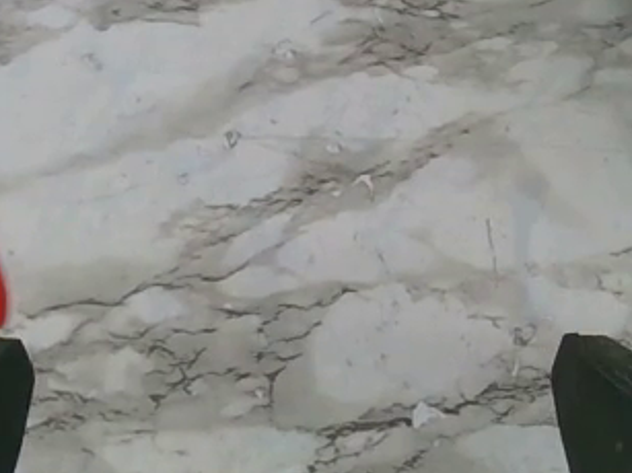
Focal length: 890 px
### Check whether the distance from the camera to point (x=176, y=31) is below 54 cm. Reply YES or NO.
YES

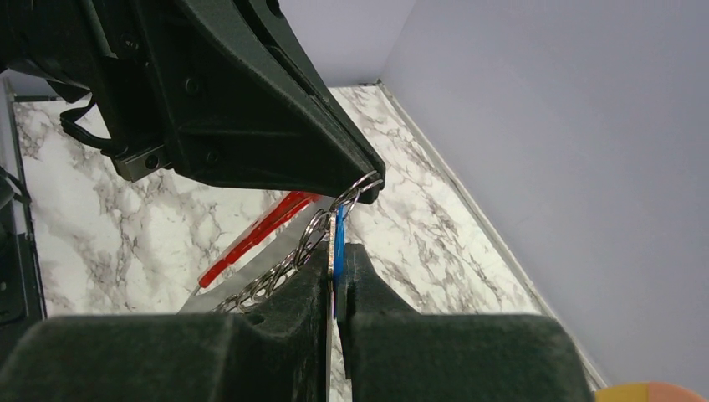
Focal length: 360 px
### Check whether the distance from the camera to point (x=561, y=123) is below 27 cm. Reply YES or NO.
NO

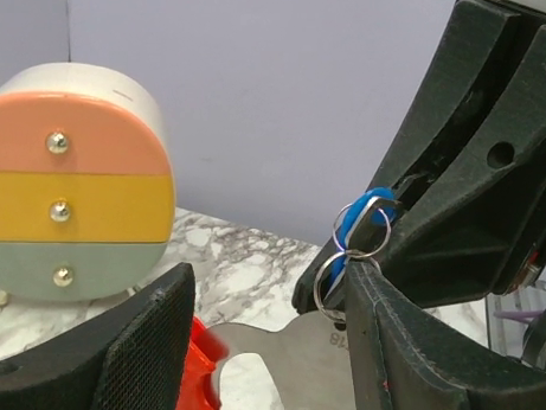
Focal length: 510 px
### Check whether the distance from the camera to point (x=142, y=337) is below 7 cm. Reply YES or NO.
NO

